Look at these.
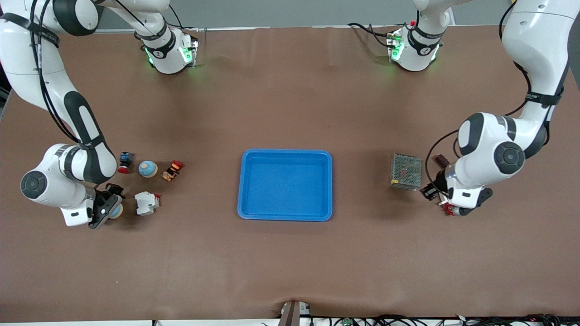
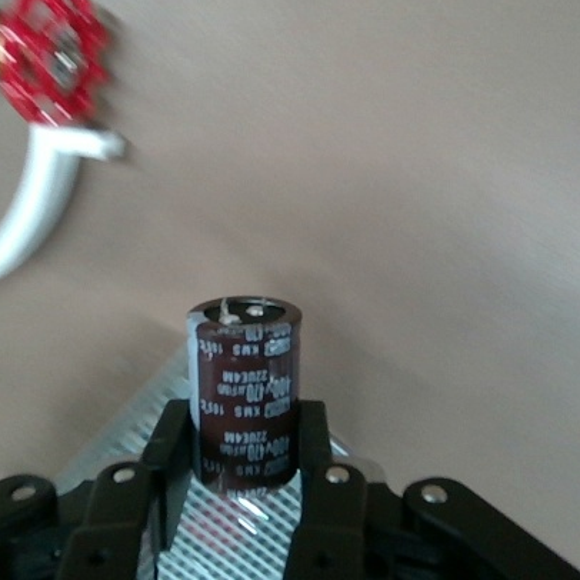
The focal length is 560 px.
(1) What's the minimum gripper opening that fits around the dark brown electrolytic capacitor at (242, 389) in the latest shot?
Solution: Roughly 2.7 cm.
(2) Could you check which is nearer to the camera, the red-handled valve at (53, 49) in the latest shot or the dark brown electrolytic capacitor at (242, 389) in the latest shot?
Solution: That would be the dark brown electrolytic capacitor.
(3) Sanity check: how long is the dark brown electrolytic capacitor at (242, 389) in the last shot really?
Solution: Approximately 4.9 cm.
